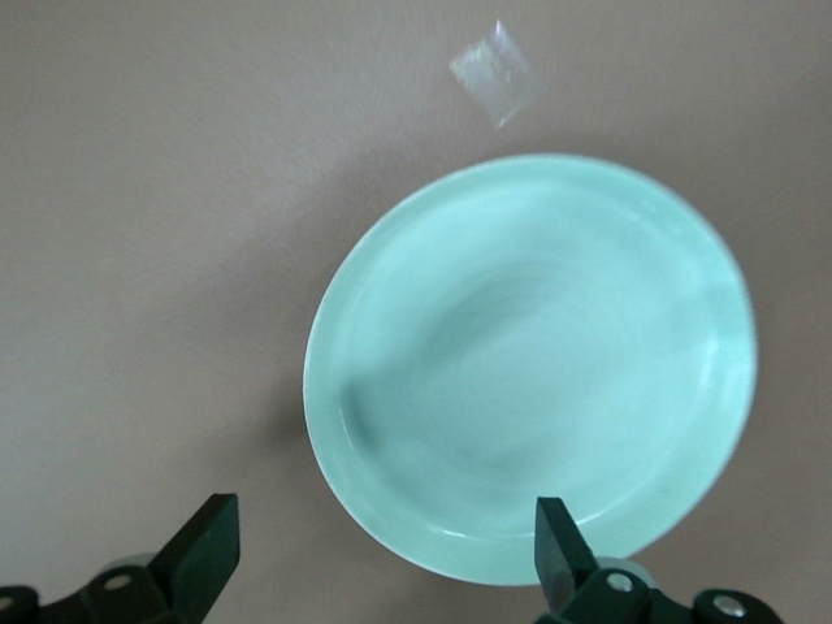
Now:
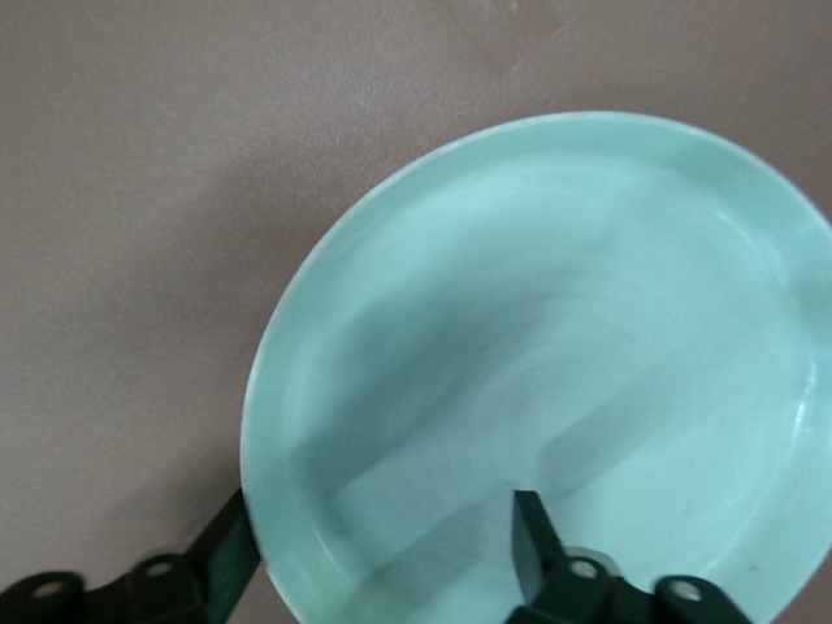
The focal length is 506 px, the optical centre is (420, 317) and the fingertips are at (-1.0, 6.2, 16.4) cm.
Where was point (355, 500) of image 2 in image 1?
[380, 421]
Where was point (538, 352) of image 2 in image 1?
[514, 321]
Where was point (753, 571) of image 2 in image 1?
[666, 492]
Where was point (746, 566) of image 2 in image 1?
[661, 489]
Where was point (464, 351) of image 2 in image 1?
[460, 316]
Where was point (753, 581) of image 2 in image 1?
[665, 500]
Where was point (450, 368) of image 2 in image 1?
[447, 324]
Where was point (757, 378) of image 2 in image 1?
[669, 347]
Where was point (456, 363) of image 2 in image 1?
[452, 320]
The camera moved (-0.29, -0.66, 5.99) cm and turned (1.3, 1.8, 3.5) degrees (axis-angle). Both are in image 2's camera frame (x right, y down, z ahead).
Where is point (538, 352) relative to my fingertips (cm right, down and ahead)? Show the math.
In image 1: (514, 321)
Lens distortion: small
With the camera's turn undone = (514, 321) rotated by (-1.3, -1.8, -3.5) degrees = (498, 327)
Shift in x = 498 - 538 = -40 px
Pixels from centre = 498 - 420 = 78 px
Depth = (focal length × move right - pixels from centre × move ahead) / shift = (506 × (-0.29) - 78 × 5.99) / (-40) = (-146.74 - 467.22) / (-40) = -613.96 / (-40) = 15.3 cm
Right of the camera = (x - centre x) × depth / focal length = (538 - 420) × 15.3 / 506 = 3.6 cm
Down from the camera = (y - centre y) × depth / focal length = (352 - 317) × 15.3 / 506 = 1.1 cm
Offset = (right, down, depth) - fingertips = (3.6, 1.1, 15.3) - (-1.0, 6.2, 16.4) = (4.6, -5.1, -1.1) cm
Would the fingertips close on that exact spot? no
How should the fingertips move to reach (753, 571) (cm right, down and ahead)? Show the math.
In image 1: (666, 492)
Lens distortion: small
With the camera's turn undone = (666, 492) rotated by (-1.3, -1.8, -3.5) degrees = (659, 487)
Shift in x = 659 - 753 = -94 px
Pixels from centre = 659 - 420 = 239 px
Depth = (focal length × move right - pixels from centre × move ahead) / shift = (506 × (-0.29) - 239 × 5.99) / (-94) = (-146.74 - 1431.61) / (-94) = -1578.35 / (-94) = 16.8 cm
Right of the camera ≈ 11.2 cm
Down from the camera ≈ 8.5 cm
Offset = (right, down, depth) - fingertips = (11.2, 8.5, 16.8) - (-1.0, 6.2, 16.4) = (12.2, 2.3, 0.4) cm
Would the fingertips close on that exact spot? no
